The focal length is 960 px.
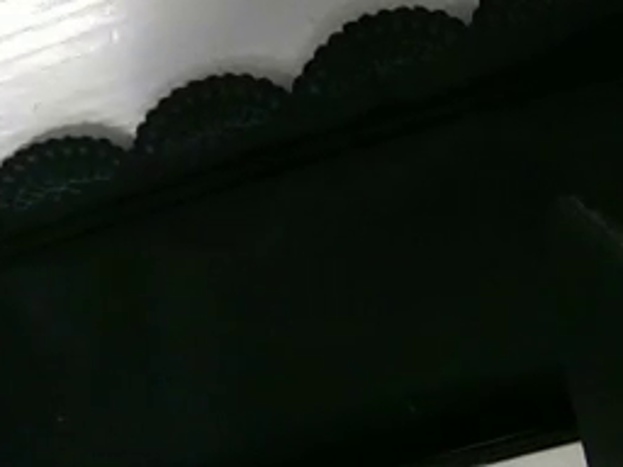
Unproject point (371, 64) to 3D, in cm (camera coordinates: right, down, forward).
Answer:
(1.2, -3.4, 18.9)

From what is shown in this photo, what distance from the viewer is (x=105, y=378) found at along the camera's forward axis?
8.41 inches

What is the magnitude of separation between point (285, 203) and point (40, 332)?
6.1 centimetres

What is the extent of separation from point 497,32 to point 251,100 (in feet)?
0.167

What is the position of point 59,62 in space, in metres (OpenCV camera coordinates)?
(-0.052, -0.036, 0.195)

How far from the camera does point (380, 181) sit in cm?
19.5

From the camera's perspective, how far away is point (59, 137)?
0.202 meters

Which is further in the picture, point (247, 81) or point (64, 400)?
point (64, 400)

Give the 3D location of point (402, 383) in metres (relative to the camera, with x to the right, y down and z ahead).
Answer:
(0.019, 0.031, 0.211)

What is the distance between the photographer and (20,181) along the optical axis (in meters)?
0.202

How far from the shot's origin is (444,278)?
0.202 m

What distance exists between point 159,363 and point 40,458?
37mm

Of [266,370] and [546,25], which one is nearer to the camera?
[546,25]

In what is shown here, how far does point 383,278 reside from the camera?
0.203m

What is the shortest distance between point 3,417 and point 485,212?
0.377 ft

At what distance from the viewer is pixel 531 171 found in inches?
7.60

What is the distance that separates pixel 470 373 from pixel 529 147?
0.168 ft

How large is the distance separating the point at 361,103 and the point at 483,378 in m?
0.065

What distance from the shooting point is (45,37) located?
193 millimetres

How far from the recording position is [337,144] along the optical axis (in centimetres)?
19.3
